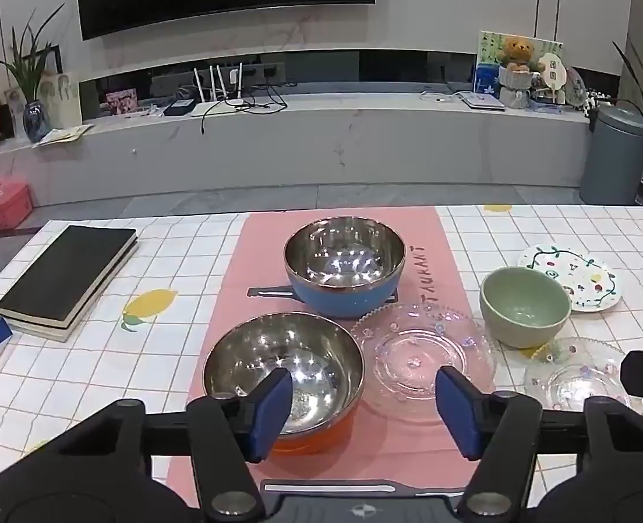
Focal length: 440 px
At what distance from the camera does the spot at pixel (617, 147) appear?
1.30 meters
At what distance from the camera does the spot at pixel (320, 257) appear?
0.48 meters
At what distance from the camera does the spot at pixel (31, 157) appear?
1.60 meters
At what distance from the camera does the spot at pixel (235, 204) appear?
1.60 meters
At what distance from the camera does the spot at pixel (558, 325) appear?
0.37 meters
